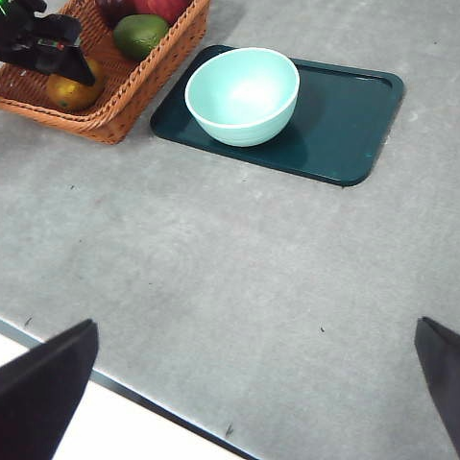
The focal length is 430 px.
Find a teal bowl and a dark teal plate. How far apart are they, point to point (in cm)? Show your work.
Teal bowl: pixel (241, 95), depth ≈ 50.1 cm
Dark teal plate: pixel (330, 140), depth ≈ 46.5 cm
Difference in the image plane ≈ 11.4 cm
Depth difference = 50.1 - 46.5 = 3.6 cm
Distance = √(difference in the image plane² + depth difference²) = √(11.4² + 3.6²) = 12.0 cm
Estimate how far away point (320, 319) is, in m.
0.367
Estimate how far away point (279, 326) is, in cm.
36.9
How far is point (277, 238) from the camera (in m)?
0.415
